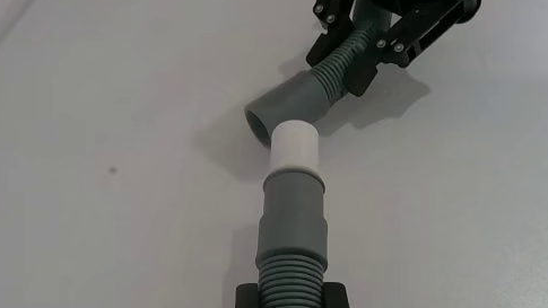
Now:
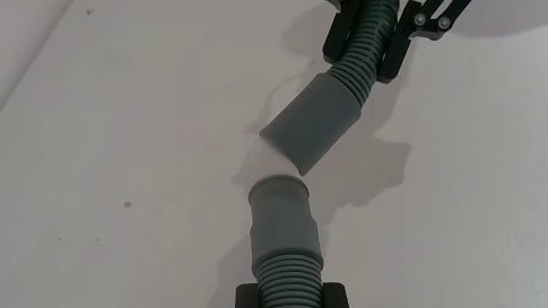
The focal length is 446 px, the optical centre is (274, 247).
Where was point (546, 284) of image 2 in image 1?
[545, 281]
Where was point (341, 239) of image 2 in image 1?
[334, 214]
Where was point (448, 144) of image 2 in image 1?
[451, 129]
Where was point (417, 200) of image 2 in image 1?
[417, 182]
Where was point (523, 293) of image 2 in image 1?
[521, 288]
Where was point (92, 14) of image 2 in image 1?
out of view
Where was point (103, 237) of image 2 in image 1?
[73, 187]
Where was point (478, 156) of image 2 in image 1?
[482, 144]
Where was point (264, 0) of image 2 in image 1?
out of view
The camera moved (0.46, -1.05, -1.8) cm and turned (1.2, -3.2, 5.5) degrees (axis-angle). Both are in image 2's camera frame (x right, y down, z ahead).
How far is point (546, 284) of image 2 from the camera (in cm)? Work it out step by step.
In image 1: (545, 281)
Lens distortion: small
With the camera's turn undone = (545, 281) rotated by (-1.2, 3.2, -5.5) degrees = (583, 263)
Shift in x = 583 − 546 = 37 px
Pixels from centre = 583 − 274 = 309 px
Depth = (focal length × move right − pixels from centre × move ahead) ÷ shift = (446 × 0.46 − 309 × (-1.8)) ÷ 37 = (205.16 − (-556.2)) ÷ 37 = 761.36 ÷ 37 = 20.6 cm
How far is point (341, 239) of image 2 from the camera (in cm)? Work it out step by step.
In image 1: (334, 214)
Lens distortion: small
With the camera's turn undone = (334, 214) rotated by (-1.2, 3.2, -5.5) degrees = (356, 216)
Shift in y = 216 − 239 = -23 px
Pixels from centre = 216 − 247 = -31 px
Depth = (focal length × move down − pixels from centre × move ahead) ÷ shift = (446 × (-1.05) − (-31) × (-1.8)) ÷ (-23) = (-468.3 − 55.8) ÷ (-23) = -524.1 ÷ (-23) = 22.8 cm
